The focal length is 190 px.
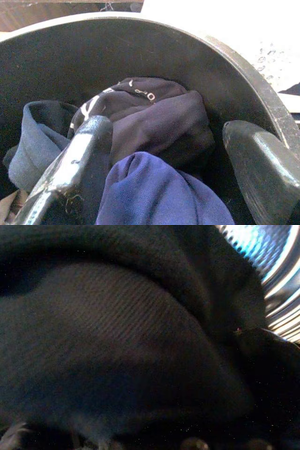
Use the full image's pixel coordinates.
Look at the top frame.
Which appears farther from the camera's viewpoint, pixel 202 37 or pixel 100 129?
pixel 202 37

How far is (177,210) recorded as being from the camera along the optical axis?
105 mm

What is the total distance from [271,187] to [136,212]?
70mm

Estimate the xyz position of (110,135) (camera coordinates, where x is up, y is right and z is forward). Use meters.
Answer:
(-0.012, -0.021, 0.098)

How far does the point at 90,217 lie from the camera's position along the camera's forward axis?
0.07 metres

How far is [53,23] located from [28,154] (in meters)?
0.11

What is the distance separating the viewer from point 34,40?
6.83 inches

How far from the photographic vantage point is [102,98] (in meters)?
0.19

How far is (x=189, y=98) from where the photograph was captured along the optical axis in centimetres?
17.5

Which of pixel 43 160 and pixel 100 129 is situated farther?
pixel 43 160

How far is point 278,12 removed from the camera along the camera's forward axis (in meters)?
0.15

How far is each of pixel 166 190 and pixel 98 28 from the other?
147 mm

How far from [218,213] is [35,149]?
13.6cm

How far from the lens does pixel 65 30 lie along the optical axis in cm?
17.3

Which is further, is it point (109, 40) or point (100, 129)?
point (109, 40)

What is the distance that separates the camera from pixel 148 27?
0.525ft

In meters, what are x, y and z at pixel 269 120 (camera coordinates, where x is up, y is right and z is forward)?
(-0.004, 0.063, 0.103)

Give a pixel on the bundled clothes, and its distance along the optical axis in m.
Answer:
(154,122), 0.165 m
